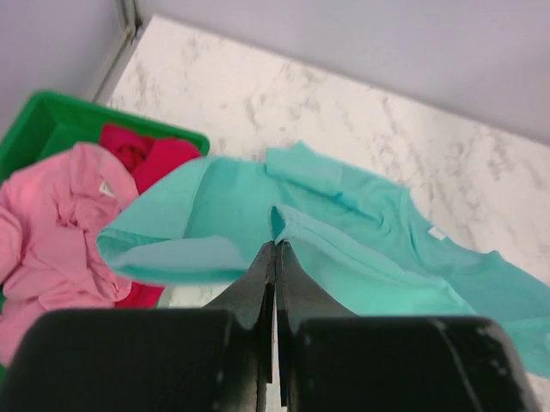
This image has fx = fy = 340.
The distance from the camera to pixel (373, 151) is 62.9 centimeters.
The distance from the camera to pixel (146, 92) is 56.9 centimeters.
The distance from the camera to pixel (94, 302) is 38.4 centimeters.
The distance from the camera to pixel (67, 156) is 45.5 centimeters.
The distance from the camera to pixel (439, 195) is 62.6 centimeters.
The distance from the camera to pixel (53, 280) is 37.7 centimeters.
